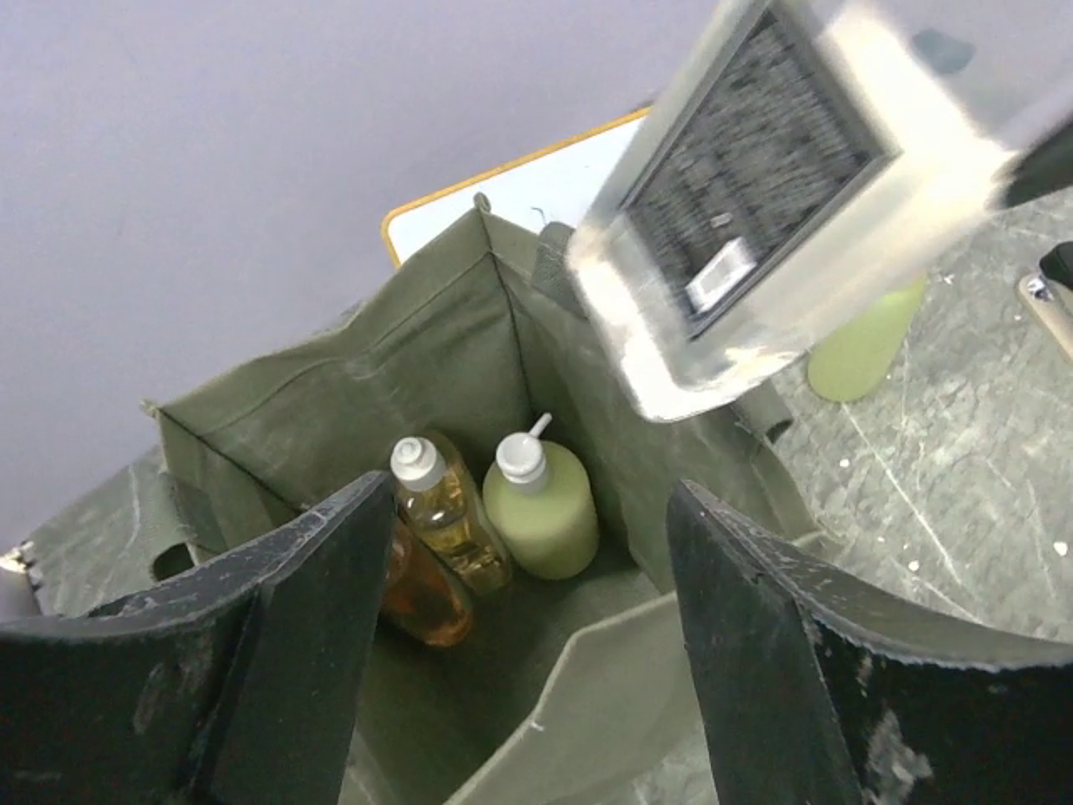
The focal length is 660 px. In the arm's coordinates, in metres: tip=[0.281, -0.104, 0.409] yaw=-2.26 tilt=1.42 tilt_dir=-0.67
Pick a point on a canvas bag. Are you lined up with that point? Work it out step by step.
Canvas bag: pixel (564, 695)
Spot straight below the gripper: (631, 708)
Error right in the image ~ -0.013 m
Error up in the image ~ -0.027 m
Image right, in the arm's axes = (cos(yaw), sin(yaw)) = (cos(-2.26), sin(-2.26)) = (-0.636, -0.772)
Image up, in the arm's axes = (-sin(yaw), cos(yaw)) = (0.772, -0.636)
Move = error right * image right + error up * image up = -0.013 * (-0.636, -0.772) + (-0.027) * (0.772, -0.636) = (-0.013, 0.027) m
New position = tip + move = (0.281, -0.104) + (-0.013, 0.027) = (0.268, -0.077) m
Distance to move = sqrt((-0.013)**2 + 0.027**2) = 0.030 m
Lined up (within 0.02 m)? 0.030 >= 0.02, so no
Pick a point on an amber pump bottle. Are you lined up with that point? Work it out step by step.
Amber pump bottle: pixel (426, 602)
Spot straight below the gripper: (631, 708)
Error right in the image ~ -0.128 m
Error up in the image ~ 0.054 m
Image right, in the arm's axes = (cos(yaw), sin(yaw)) = (cos(-2.26), sin(-2.26)) = (-0.636, -0.772)
Image up, in the arm's axes = (-sin(yaw), cos(yaw)) = (0.772, -0.636)
Move = error right * image right + error up * image up = -0.128 * (-0.636, -0.772) + 0.054 * (0.772, -0.636) = (0.123, 0.064) m
New position = tip + move = (0.281, -0.104) + (0.123, 0.064) = (0.404, -0.040) m
Distance to move = sqrt(0.123**2 + 0.064**2) = 0.139 m
Lined up (within 0.02 m)? 0.139 >= 0.02, so no
